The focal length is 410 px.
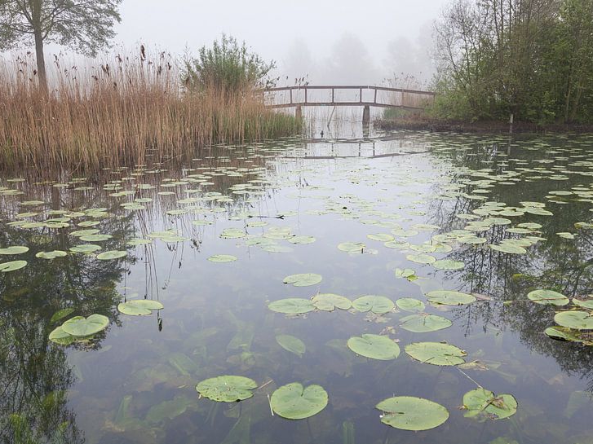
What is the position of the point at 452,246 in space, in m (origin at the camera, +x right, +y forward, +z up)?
(0.78, 2.01, -0.12)

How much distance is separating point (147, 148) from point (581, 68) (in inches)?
333

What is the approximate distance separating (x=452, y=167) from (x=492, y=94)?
5537mm

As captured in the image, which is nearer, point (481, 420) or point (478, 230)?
point (481, 420)

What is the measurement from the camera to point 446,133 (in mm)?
9473

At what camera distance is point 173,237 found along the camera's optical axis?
2.18 m

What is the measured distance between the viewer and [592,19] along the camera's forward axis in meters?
8.10

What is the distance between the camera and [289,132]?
9.25 m

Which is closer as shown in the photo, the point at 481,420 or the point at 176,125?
the point at 481,420

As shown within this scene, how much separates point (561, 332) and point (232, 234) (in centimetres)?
157

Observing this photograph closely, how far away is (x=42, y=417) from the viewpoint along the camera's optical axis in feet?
3.07

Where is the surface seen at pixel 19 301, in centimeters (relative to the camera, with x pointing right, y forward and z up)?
(-100, 147, -29)

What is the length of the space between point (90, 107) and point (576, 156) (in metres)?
5.92

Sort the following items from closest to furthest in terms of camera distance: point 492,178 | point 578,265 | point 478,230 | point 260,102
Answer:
1. point 578,265
2. point 478,230
3. point 492,178
4. point 260,102

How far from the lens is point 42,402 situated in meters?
0.98

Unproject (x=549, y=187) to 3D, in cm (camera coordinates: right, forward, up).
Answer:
(214, 340, 29)

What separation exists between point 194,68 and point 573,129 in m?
8.60

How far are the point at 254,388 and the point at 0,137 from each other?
15.4 ft

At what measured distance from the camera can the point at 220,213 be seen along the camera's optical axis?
271 cm

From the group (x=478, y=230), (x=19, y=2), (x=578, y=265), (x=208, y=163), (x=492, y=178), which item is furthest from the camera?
(x=19, y=2)

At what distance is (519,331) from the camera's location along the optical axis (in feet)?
4.19

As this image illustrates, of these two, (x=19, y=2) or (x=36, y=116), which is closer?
(x=36, y=116)

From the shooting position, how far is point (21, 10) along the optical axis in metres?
13.6
